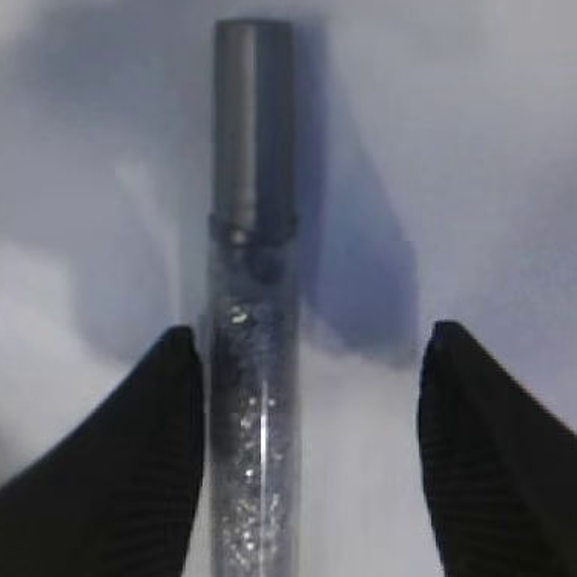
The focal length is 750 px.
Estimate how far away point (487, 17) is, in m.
0.12
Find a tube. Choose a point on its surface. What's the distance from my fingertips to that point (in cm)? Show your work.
Where the fingertips would meet: pixel (307, 345), depth ~ 12.1 cm
Tube: pixel (253, 234), depth ~ 11.1 cm
Forward = object depth - fingertip depth = 11.1 - 12.1 = -1.0 cm
Right of the fingertips ~ -0.8 cm
Down from the fingertips ~ -1.8 cm
Distance = sqrt(forward**2 + right**2 + down**2) = sqrt((-1.0)**2 + (-0.8)**2 + (-1.8)**2) = 2.2 cm
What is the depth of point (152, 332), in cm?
12.7
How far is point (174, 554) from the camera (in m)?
0.10
